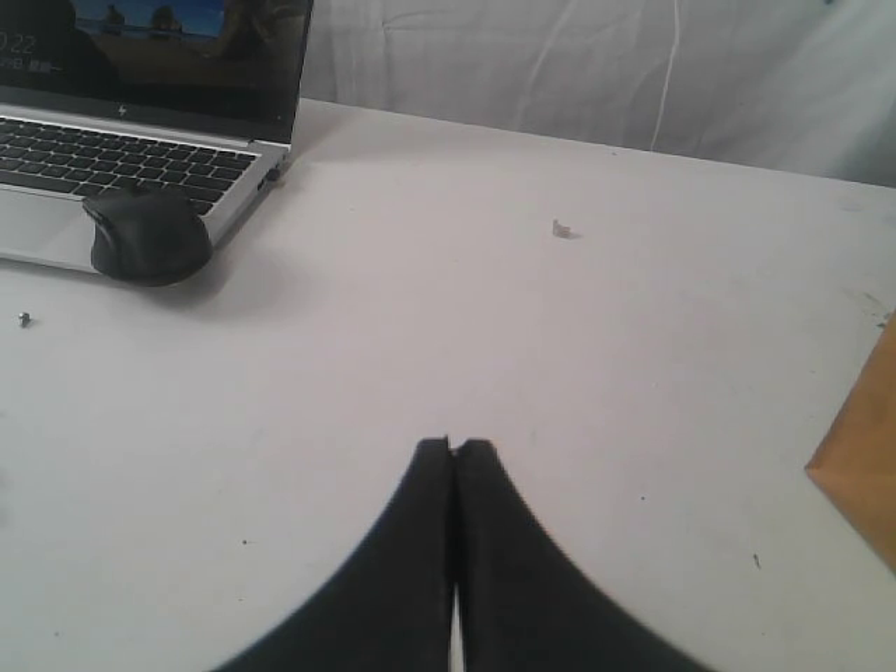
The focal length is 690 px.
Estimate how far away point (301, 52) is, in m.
0.57
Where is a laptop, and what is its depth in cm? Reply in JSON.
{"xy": [133, 133], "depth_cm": 56.3}
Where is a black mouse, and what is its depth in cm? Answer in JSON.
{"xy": [147, 235], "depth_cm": 40.8}
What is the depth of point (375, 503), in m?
0.32
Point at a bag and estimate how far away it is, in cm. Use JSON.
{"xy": [861, 464], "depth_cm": 32.8}
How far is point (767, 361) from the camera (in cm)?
43.1
